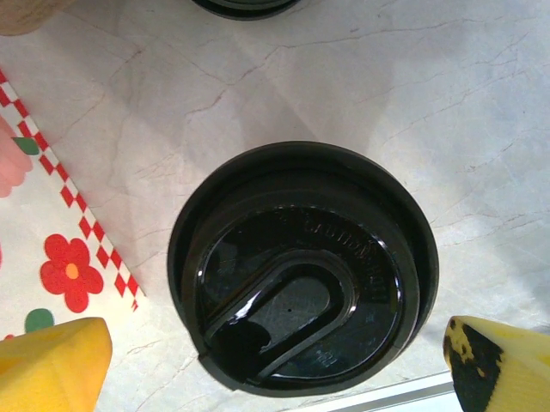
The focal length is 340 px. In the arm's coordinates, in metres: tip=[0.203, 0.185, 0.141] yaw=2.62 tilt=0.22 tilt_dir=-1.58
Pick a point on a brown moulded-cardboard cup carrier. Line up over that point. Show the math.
Brown moulded-cardboard cup carrier: pixel (21, 16)
Where the gripper would land: (278, 322)
Offset right in the picture ≈ -0.120 m
Offset up in the picture ≈ 0.103 m
Picture right, in the arm's axes = (cos(yaw), sin(yaw)) = (cos(2.62), sin(2.62)) = (-0.867, 0.498)
Picture up, in the arm's axes = (-sin(yaw), cos(yaw)) = (-0.498, -0.867)
Move = offset right · picture right + offset up · picture up = -0.120 · (-0.867, 0.498) + 0.103 · (-0.498, -0.867) = (0.053, -0.149) m
Goal = tip + move = (0.203, 0.185) + (0.053, -0.149) = (0.256, 0.036) m
Distance to move = √(0.053² + (-0.149)²) = 0.158 m
Lined up before moving (within 0.02 m)? 0.158 ≥ 0.02, so no
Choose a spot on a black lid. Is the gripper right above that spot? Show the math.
Black lid: pixel (302, 255)
Where the gripper would land: (278, 322)
Offset right in the picture ≈ 0.006 m
Offset up in the picture ≈ 0.022 m
Picture right, in the arm's axes = (cos(yaw), sin(yaw)) = (cos(2.62), sin(2.62)) = (-0.867, 0.498)
Picture up, in the arm's axes = (-sin(yaw), cos(yaw)) = (-0.498, -0.867)
Move = offset right · picture right + offset up · picture up = 0.006 · (-0.867, 0.498) + 0.022 · (-0.498, -0.867) = (-0.016, -0.016) m
Goal = tip + move = (0.203, 0.185) + (-0.016, -0.016) = (0.187, 0.169) m
Distance to move = √((-0.016)² + (-0.016)²) = 0.023 m
Lined up (within 0.02 m)? 0.023 ≥ 0.02, so no
